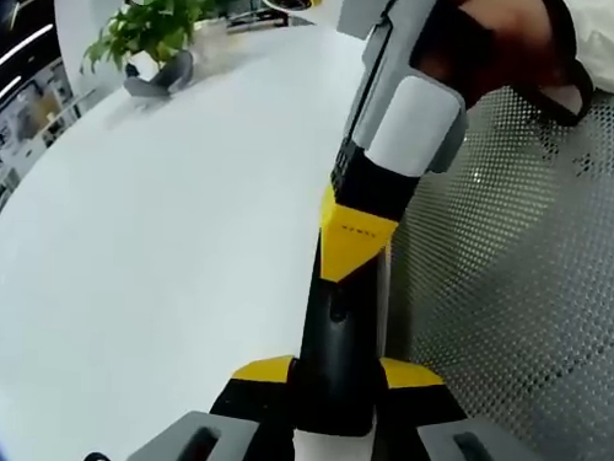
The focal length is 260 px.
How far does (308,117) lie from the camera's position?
0.948ft

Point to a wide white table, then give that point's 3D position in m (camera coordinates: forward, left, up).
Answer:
[155, 232], at (0.198, 0.132, -0.003)

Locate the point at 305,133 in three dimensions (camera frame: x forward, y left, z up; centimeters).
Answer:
(26.5, 0.4, 10.3)

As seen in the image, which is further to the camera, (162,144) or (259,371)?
(162,144)

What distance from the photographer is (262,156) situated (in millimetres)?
244

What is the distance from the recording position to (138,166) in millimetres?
275

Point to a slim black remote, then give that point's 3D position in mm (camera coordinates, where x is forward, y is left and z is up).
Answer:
[332,323], at (107, -10, -41)

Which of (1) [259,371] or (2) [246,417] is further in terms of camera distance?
(1) [259,371]

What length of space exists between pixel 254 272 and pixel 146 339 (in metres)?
0.09

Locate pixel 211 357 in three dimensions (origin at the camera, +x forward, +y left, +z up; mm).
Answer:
(131, 57, -72)

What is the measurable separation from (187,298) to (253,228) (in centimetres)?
7.0

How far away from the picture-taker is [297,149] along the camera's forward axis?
0.25 meters

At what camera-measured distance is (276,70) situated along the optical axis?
442 millimetres

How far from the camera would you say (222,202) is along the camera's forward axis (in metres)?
0.21

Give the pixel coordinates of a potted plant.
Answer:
[149, 28]

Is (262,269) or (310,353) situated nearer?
(310,353)

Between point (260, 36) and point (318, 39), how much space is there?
373mm

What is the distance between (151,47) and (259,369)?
676 mm

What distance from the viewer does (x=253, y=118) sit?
30.4 centimetres

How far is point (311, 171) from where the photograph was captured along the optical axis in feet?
0.73
